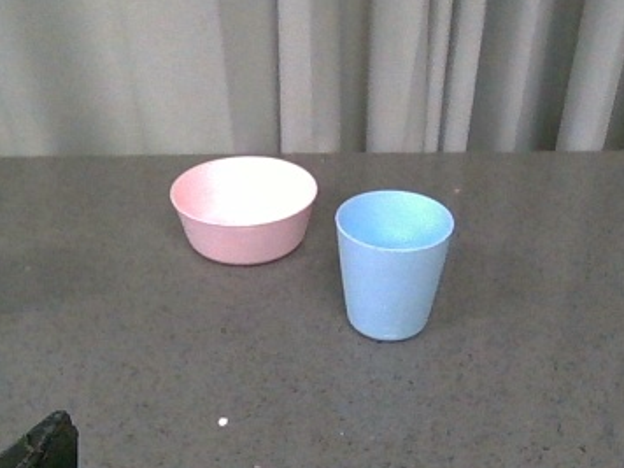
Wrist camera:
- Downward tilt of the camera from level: 31 degrees
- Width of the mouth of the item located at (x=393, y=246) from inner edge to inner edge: 2.8in
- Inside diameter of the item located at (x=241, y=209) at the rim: 4.4in
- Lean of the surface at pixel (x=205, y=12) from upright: 3 degrees
